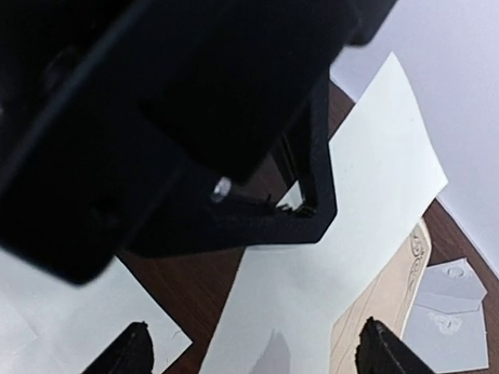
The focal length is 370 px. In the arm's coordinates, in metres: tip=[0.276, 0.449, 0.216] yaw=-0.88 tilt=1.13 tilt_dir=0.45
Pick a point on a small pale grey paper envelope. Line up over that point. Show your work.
Small pale grey paper envelope: pixel (445, 333)
Spot straight below the gripper: (138, 368)
Offset right in the picture ≈ 0.385 m
Offset up in the picture ≈ 0.034 m
Picture right, in the arm's axes = (cos(yaw), sin(yaw)) = (cos(-0.88), sin(-0.88)) = (0.637, -0.771)
Picture up, in the arm's axes = (-sin(yaw), cos(yaw)) = (0.771, 0.637)
Move = offset right * picture right + offset up * picture up = 0.385 * (0.637, -0.771) + 0.034 * (0.771, 0.637) = (0.271, -0.275) m
Goal = tip + move = (0.276, 0.449) + (0.271, -0.275) = (0.547, 0.174) m
Distance to move = sqrt(0.271^2 + (-0.275)^2) = 0.386 m
Lined up to begin with (within 0.02 m)? 0.386 >= 0.02, so no
